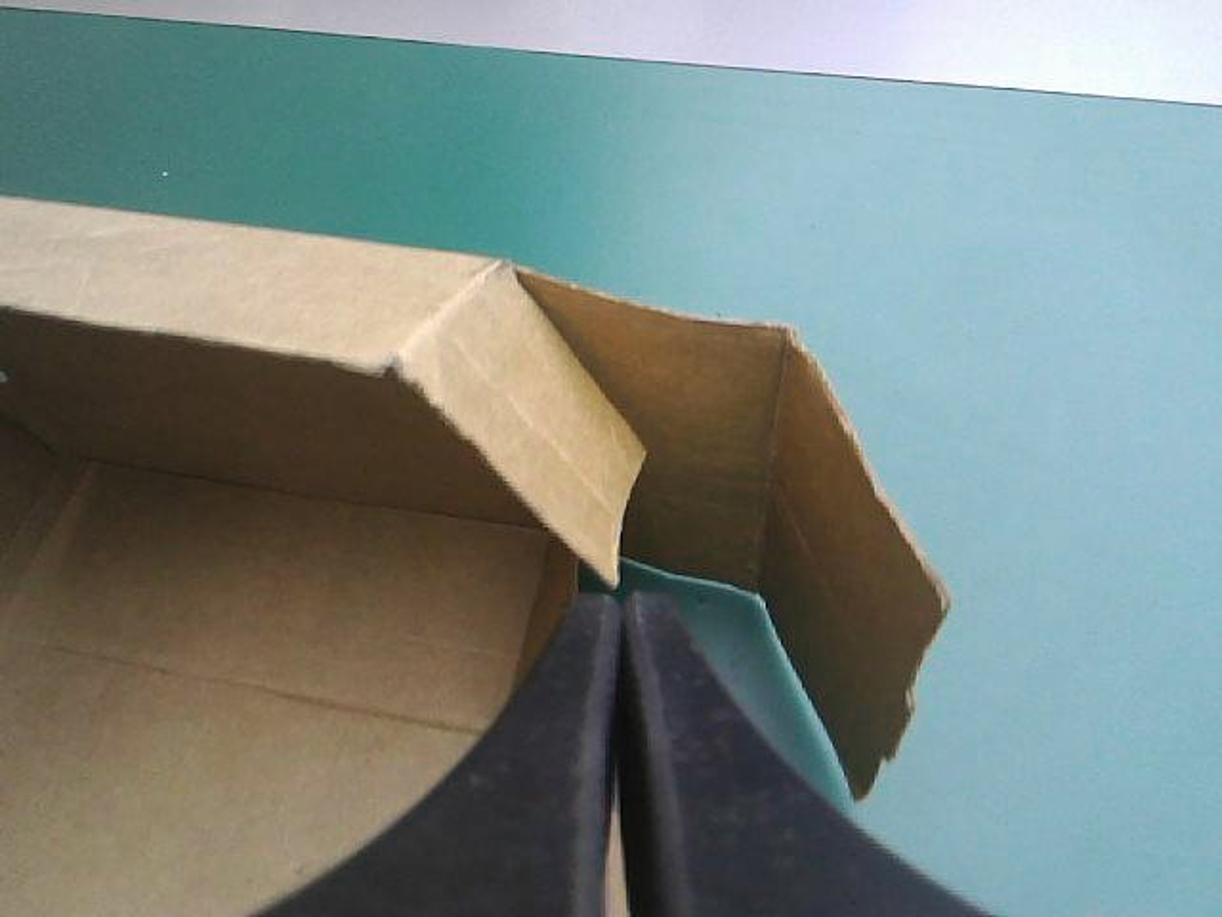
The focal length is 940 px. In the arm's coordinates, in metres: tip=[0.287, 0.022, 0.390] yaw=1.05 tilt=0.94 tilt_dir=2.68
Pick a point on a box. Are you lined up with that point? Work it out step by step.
Box: at (218, 568)
Where the gripper would land if it went straight down: (671, 912)
Gap right in the image ≈ -0.215 m
Gap up in the image ≈ 0.145 m
Image right, in the arm's axes = (cos(yaw), sin(yaw)) = (cos(1.05), sin(1.05)) = (0.498, 0.867)
Image up, in the arm's axes = (-sin(yaw), cos(yaw)) = (-0.867, 0.498)
Move = gap right * image right + gap up * image up = -0.215 * (0.498, 0.867) + 0.145 * (-0.867, 0.498) = (-0.233, -0.114) m
New position = tip + move = (0.287, 0.022) + (-0.233, -0.114) = (0.054, -0.092) m
Length of the move = sqrt((-0.233)^2 + (-0.114)^2) = 0.259 m
Lined up (within 0.02 m)? 0.259 >= 0.02, so no
